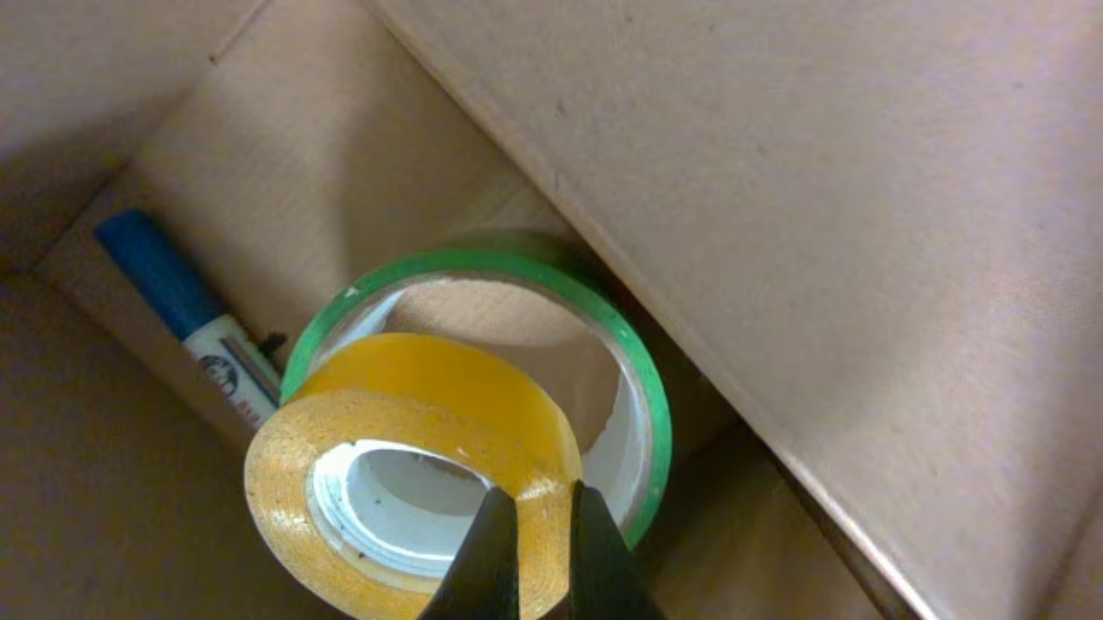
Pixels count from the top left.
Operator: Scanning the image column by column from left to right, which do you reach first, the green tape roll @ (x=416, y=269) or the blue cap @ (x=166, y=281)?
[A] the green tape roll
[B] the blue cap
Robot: B
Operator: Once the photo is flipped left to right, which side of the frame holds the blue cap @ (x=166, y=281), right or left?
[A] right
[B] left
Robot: A
